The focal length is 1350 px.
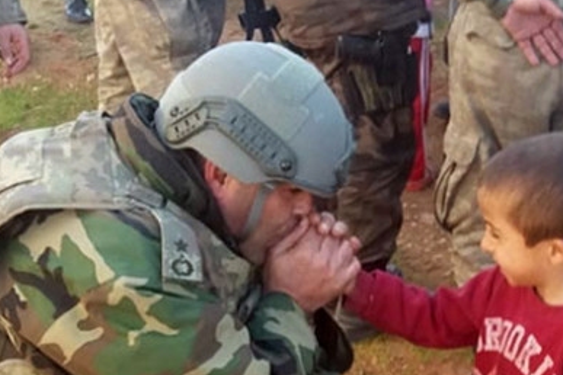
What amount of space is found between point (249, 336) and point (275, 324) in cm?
8

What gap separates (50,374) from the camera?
2.29 m

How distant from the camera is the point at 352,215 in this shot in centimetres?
455

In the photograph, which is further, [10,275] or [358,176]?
[358,176]

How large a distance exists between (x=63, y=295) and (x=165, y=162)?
0.92 feet

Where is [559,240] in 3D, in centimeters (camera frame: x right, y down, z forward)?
(54, 10, 260)

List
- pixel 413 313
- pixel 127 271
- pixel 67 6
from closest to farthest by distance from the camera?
pixel 127 271
pixel 413 313
pixel 67 6

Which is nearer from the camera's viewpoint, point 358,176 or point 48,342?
point 48,342

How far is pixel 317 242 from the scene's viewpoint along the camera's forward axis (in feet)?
8.20

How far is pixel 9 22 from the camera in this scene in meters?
4.41

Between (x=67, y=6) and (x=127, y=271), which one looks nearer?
(x=127, y=271)

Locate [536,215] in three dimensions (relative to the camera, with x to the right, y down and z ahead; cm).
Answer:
(49, 5, 256)

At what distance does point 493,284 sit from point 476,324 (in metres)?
0.10

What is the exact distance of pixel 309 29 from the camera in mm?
4426

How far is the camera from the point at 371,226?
4.58 meters

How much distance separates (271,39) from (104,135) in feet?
10.7

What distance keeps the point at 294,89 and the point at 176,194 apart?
27 cm

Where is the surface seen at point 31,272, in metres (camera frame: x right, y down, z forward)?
(-0.41, 0.14, 2.20)

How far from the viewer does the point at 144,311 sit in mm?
2159

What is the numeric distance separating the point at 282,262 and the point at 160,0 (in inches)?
109

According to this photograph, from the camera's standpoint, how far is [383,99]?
438 cm

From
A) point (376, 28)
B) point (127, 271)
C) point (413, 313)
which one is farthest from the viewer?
point (376, 28)

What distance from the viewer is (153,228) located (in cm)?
221
